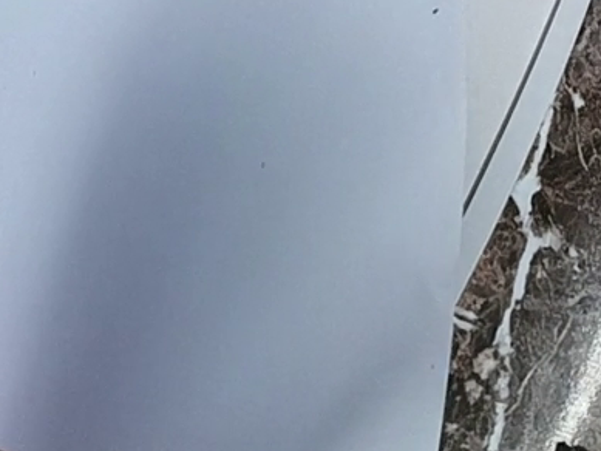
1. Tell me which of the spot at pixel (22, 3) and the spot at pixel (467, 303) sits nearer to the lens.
the spot at pixel (22, 3)
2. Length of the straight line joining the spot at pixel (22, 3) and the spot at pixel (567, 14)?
around 25.8 centimetres
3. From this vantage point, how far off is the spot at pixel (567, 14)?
around 24.2 centimetres
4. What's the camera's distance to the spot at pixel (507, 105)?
around 24.2 centimetres
